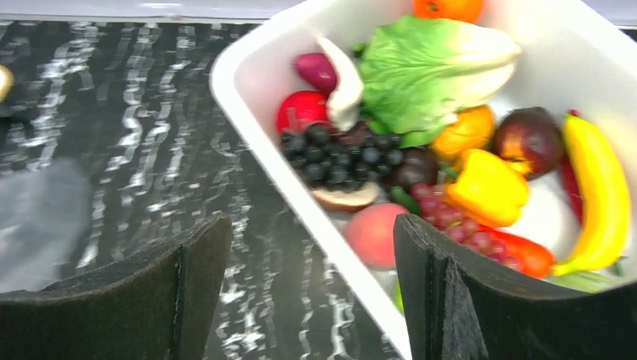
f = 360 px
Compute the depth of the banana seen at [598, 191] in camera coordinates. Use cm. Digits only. 35
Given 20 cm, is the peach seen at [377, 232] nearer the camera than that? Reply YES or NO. NO.
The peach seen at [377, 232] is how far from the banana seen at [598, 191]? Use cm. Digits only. 22
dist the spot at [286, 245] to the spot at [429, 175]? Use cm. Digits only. 18
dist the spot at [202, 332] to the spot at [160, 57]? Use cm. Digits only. 52
